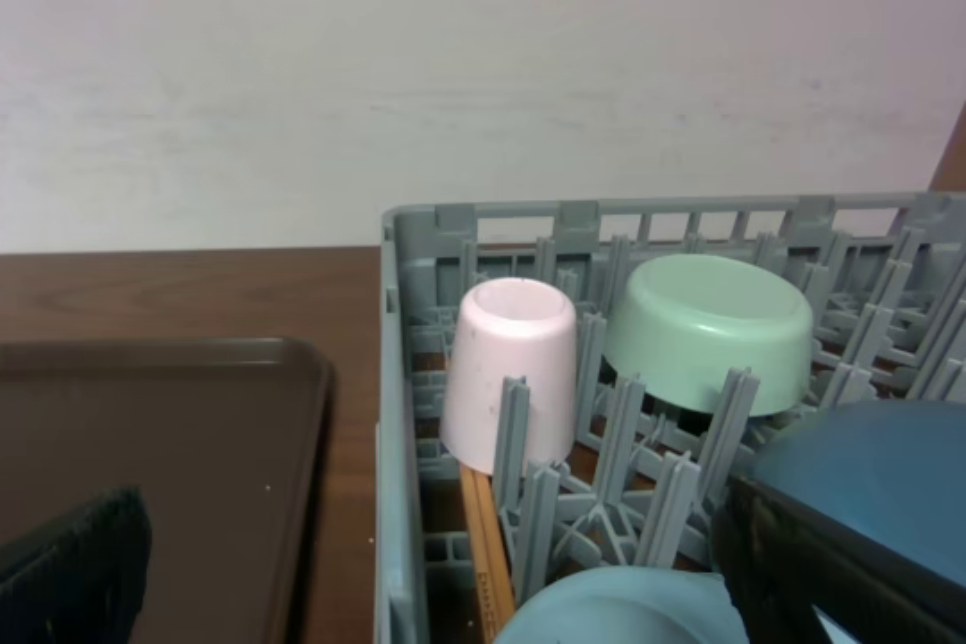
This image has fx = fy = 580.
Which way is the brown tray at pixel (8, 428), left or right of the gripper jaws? Left.
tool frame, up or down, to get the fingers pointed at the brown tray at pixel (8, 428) Down.
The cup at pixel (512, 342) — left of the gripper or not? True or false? False.
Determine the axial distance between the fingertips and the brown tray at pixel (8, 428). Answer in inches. 9.0 inches.
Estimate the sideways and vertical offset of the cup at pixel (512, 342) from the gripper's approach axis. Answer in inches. Right: 1.6 inches and down: 1.9 inches.
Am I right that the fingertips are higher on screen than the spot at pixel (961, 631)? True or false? True.
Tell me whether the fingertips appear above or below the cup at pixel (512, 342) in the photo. Below.
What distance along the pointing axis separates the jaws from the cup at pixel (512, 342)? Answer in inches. 6.5 inches.
